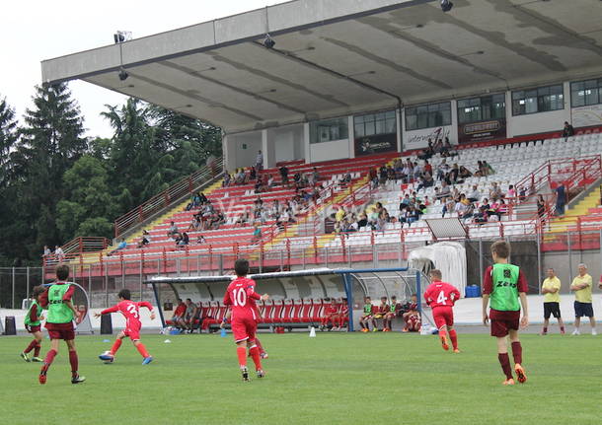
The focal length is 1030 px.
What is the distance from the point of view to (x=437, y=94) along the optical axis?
52.6 m

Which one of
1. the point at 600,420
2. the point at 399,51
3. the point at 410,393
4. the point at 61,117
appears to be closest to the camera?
the point at 600,420

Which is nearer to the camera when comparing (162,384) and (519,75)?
(162,384)

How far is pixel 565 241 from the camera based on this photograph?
35.5m

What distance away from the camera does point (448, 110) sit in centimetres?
5250

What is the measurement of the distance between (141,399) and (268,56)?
117 ft

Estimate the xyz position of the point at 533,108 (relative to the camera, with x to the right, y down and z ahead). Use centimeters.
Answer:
(1114, -497, 4931)

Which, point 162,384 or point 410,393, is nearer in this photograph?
point 410,393

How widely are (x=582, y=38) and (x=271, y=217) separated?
1710 cm

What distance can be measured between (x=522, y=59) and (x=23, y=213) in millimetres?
41963

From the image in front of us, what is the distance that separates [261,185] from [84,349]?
3268 centimetres

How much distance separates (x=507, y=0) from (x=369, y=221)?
37.7 ft

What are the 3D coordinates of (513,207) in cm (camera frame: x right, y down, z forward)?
(825, -19, 3991)

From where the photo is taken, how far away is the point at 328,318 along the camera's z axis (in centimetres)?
3125

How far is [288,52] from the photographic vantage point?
4559 cm

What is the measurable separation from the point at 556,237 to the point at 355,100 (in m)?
21.1

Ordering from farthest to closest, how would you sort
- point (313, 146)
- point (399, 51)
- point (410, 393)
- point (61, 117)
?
point (61, 117)
point (313, 146)
point (399, 51)
point (410, 393)

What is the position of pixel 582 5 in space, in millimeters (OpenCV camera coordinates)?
(10592, -7791, 38688)

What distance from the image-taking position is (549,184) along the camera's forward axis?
1655 inches

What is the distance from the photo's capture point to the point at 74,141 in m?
78.6

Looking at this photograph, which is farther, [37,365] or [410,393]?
[37,365]

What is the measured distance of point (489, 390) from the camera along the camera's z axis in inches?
464

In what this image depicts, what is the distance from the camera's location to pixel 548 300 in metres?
25.0
